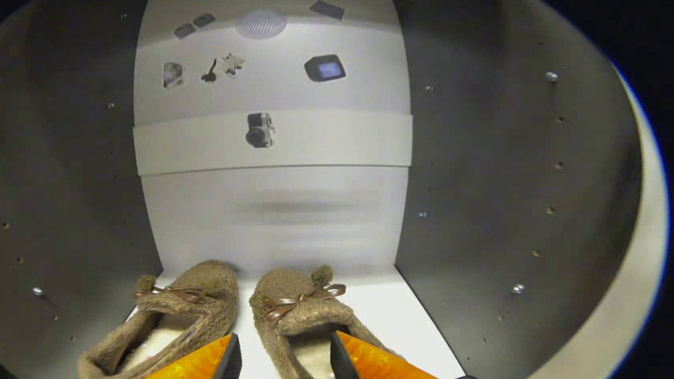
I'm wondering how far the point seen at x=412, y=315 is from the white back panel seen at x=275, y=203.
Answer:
About 22.5 centimeters
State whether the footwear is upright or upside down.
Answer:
Both pieces of footwear are upright.
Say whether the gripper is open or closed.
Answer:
The gripper is open.
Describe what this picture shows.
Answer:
A gripper with orange fingers is over a pair of fuzzy brown slippers with bows, which sit on a white surface in front of a white panel with small pictures on it, between dark grey side walls.
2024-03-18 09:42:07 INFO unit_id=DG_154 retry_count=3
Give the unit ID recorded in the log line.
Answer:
DG_154
